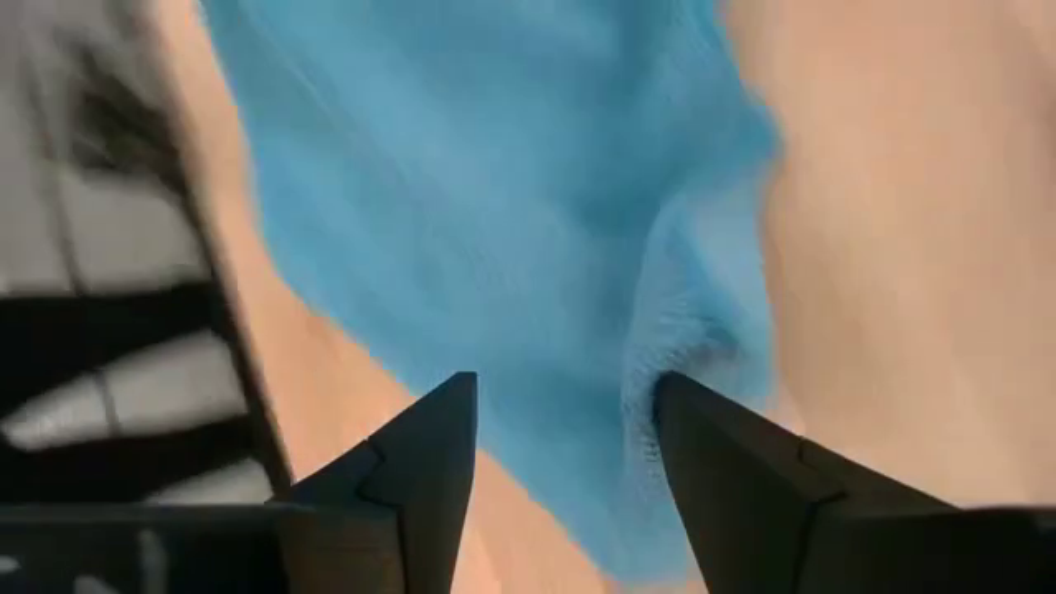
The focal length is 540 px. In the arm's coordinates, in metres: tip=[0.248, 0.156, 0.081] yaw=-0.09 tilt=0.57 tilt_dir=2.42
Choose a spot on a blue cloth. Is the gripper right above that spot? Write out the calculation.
Blue cloth: at (512, 147)
Spot straight below the gripper: (666, 344)
Gap right in the image ~ -0.057 m
Gap up in the image ~ 0.073 m
Image right, in the arm's axes = (cos(yaw), sin(yaw)) = (cos(-0.09), sin(-0.09)) = (0.996, -0.090)
Image up, in the arm's axes = (-sin(yaw), cos(yaw)) = (0.090, 0.996)
Move = gap right * image right + gap up * image up = -0.057 * (0.996, -0.090) + 0.073 * (0.090, 0.996) = (-0.050, 0.078) m
Goal = tip + move = (0.248, 0.156) + (-0.050, 0.078) = (0.198, 0.234) m
Length of the move = sqrt((-0.050)**2 + 0.078**2) = 0.093 m
Lined up (within 0.02 m)? 0.093 >= 0.02, so no
